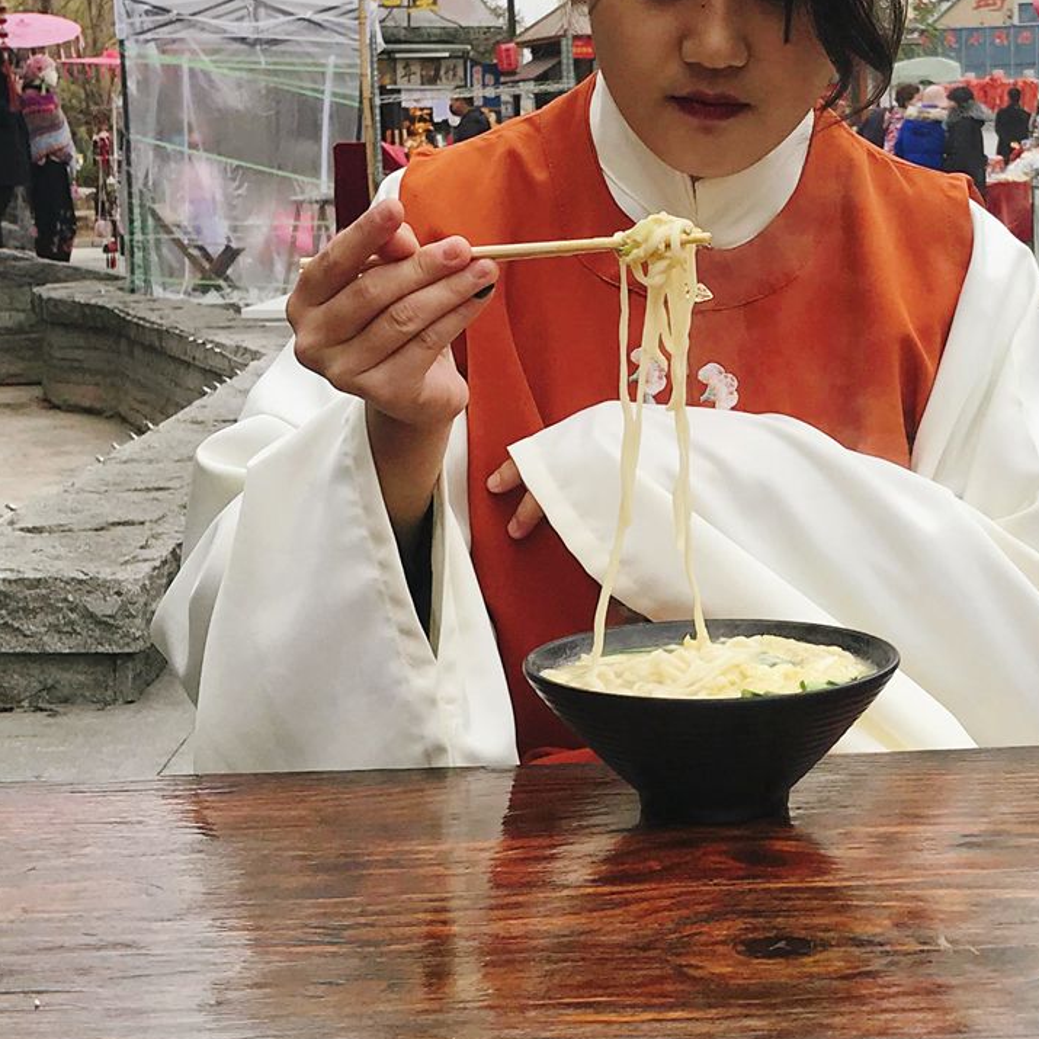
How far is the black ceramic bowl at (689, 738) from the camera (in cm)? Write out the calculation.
Endpoints: (525, 662), (900, 662)
True size ≈ 27.1 cm
Size in the image = 900 − 525 = 375 px
Focal length ≈ 2330 px
Distance from the camera = focal length × true size / size in the image = 2330 × 27.1 / 375 = 168.4 cm
